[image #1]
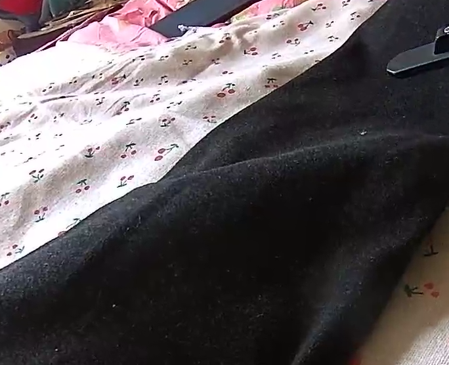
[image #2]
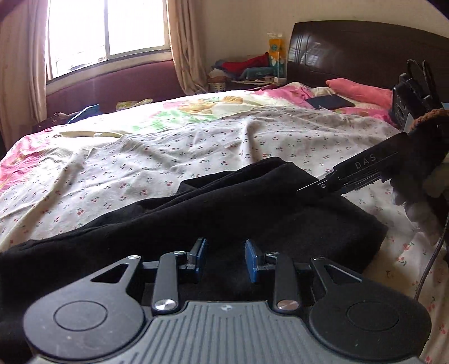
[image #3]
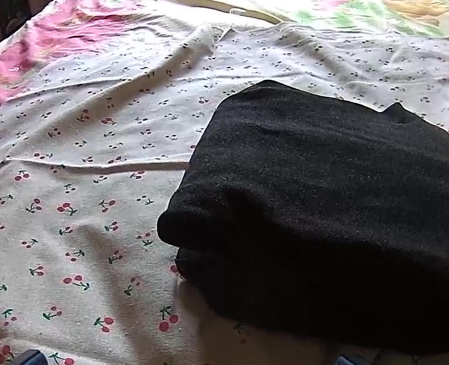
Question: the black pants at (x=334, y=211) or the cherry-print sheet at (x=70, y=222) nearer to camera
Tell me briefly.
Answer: The black pants, by the look of it.

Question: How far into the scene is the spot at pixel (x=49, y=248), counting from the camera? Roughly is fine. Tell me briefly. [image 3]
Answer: Roughly 309mm.

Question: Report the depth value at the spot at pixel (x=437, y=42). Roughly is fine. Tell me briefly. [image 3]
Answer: Approximately 653mm.

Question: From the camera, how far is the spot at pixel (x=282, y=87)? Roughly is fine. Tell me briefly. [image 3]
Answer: 379mm, roughly.

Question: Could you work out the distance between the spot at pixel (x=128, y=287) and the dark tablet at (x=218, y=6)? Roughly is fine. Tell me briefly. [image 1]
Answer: ~715mm

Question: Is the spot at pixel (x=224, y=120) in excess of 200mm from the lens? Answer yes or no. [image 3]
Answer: yes

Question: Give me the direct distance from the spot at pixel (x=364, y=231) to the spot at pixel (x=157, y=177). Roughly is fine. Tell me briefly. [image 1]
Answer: About 153mm apart.

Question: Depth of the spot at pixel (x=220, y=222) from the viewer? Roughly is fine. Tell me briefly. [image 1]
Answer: About 183mm.

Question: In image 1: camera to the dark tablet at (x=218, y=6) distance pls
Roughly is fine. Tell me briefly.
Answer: 801mm or so.

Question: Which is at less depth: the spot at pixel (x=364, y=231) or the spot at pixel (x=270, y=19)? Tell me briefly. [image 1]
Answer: The spot at pixel (x=364, y=231), I think.

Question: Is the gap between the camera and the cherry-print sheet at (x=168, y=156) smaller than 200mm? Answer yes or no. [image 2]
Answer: no

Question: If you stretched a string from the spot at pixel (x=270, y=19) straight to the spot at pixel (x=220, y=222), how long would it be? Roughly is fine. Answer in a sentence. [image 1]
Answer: I get 452mm.

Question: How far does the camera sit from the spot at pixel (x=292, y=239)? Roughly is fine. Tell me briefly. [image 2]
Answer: 174mm, roughly.

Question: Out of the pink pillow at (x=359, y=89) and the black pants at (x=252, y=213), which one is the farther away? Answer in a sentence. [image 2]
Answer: That's the pink pillow.

